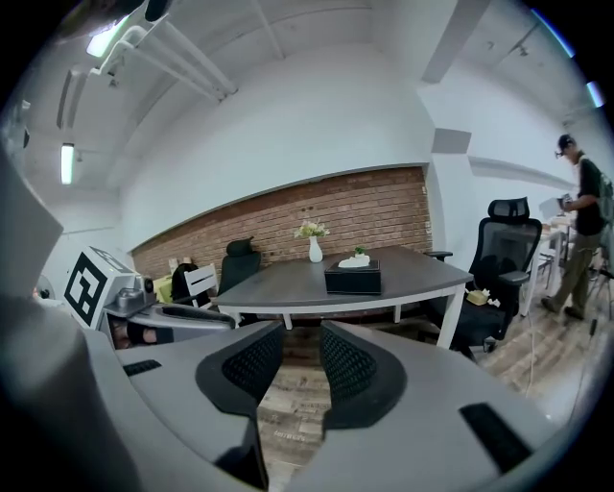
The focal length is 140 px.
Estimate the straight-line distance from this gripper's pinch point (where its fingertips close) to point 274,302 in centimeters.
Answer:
50.7

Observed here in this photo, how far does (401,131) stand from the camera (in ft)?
2.83

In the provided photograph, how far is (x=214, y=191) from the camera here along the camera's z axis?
4.026 feet

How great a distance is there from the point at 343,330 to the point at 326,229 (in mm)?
1183

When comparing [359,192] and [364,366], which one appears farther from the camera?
[359,192]

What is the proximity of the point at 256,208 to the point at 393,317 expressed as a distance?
5.576 ft

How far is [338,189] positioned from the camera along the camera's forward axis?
1169 millimetres

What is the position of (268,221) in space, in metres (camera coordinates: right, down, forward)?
(-0.356, -0.263, 1.320)

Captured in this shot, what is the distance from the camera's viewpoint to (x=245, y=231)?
1.38 meters

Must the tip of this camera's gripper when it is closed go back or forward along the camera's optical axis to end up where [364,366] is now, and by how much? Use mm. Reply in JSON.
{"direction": "back", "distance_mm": 44}

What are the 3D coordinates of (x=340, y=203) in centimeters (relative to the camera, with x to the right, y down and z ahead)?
(29.1, -39.5, 118.5)

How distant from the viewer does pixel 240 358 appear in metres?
0.06

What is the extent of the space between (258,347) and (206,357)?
37 millimetres

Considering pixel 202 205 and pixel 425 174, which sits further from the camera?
pixel 202 205

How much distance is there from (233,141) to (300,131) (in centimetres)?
65.8

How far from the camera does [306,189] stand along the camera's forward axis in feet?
3.98

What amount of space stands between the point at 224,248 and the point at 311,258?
3.277 ft

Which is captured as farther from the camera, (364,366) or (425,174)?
(425,174)

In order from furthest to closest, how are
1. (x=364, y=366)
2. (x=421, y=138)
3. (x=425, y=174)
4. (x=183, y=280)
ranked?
(x=183, y=280), (x=425, y=174), (x=421, y=138), (x=364, y=366)

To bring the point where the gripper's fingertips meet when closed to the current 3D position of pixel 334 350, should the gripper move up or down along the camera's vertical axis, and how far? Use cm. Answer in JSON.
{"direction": "down", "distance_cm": 1.9}

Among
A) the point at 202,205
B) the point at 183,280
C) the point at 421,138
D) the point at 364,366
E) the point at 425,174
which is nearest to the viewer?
the point at 364,366

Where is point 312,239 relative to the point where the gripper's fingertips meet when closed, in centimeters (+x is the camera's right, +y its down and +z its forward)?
(5.5, -12.7, 98.8)

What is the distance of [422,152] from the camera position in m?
0.86

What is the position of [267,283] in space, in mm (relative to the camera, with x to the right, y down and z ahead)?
(-224, 199, 806)

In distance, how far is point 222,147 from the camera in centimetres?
113.6

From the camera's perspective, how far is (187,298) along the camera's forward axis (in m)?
1.01

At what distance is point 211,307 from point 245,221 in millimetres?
925
